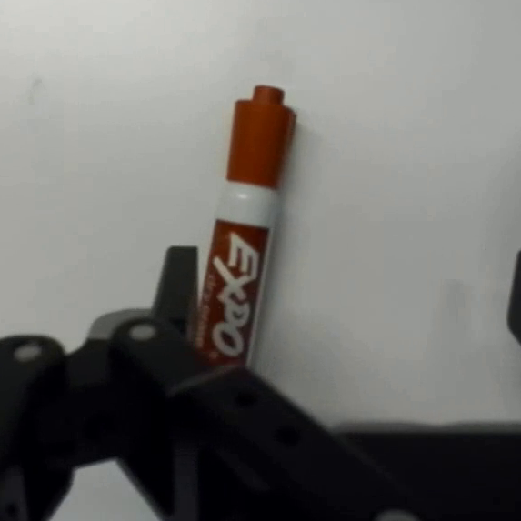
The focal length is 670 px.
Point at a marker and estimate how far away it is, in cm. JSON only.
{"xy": [262, 120], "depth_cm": 18.9}
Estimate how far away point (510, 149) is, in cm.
20.0
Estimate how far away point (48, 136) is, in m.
0.204
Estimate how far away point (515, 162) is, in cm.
20.0
